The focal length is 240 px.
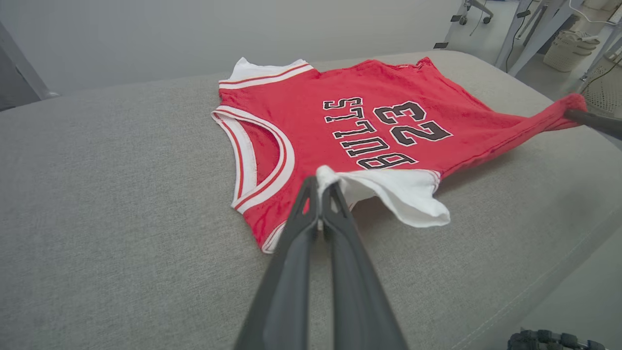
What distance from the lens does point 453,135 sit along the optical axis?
1.092 ft

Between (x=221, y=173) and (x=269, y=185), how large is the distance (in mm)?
57

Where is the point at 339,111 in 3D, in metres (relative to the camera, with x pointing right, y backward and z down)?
(0.044, -0.350, -0.082)

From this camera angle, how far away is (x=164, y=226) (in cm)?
21.9

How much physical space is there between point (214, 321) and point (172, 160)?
0.174 metres

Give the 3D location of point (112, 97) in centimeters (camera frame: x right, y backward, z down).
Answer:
(-29.9, -34.7, -10.4)

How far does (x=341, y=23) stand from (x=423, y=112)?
0.446 meters

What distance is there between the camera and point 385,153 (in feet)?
0.987

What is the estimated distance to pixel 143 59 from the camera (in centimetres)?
55.7

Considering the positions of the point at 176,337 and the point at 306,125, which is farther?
the point at 306,125

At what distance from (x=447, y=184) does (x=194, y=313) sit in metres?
0.297

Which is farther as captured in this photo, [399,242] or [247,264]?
[399,242]

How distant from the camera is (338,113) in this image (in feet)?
1.142

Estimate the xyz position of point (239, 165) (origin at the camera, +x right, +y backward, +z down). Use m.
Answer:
(-0.079, -0.267, -0.002)

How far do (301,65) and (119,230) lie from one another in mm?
341

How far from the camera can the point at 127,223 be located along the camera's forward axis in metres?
0.217

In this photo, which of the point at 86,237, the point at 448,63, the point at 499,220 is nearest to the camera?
the point at 86,237

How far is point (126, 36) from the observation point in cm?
51.2

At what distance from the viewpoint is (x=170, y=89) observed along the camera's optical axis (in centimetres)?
36.8

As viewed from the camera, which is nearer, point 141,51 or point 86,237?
point 86,237

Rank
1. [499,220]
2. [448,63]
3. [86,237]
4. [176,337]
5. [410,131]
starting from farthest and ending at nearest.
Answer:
[448,63], [410,131], [499,220], [86,237], [176,337]

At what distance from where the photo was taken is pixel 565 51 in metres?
1.591

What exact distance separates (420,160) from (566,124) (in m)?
0.197
